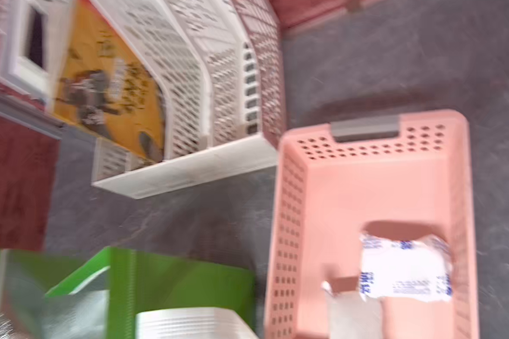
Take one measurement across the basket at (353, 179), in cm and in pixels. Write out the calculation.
Actual size ~ 21.4 cm
Edge pixels: (267, 284), (476, 276)
Size in the image = sqrt((476 - 267)**2 + (284 - 276)**2) = 209 px
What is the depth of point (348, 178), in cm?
41.3
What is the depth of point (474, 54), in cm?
38.4
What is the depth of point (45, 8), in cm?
37.2
